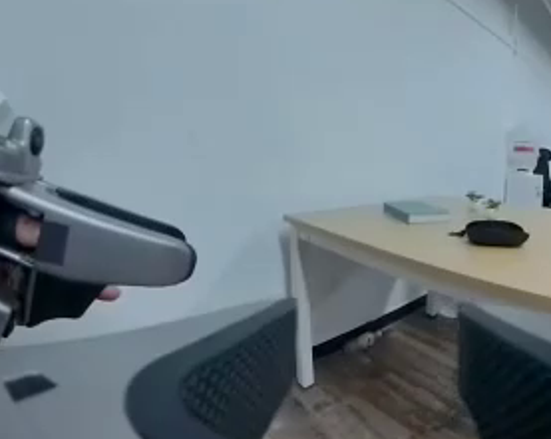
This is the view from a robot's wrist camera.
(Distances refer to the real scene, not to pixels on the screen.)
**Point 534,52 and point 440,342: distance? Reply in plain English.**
Point 534,52 and point 440,342 are 3.54 metres apart.

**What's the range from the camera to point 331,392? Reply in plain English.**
The distance between the lens and point 331,392 is 1.24 metres.

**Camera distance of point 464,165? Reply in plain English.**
The camera depth at point 464,165 is 1.82 metres.

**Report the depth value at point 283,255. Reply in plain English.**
Point 283,255 lies at roughly 1.30 metres from the camera.

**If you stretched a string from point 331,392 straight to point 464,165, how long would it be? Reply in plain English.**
distance from point 331,392 to point 464,165 is roughly 1.68 metres

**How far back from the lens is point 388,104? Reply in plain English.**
From the viewpoint of this photo, point 388,104 is 1.41 metres away.

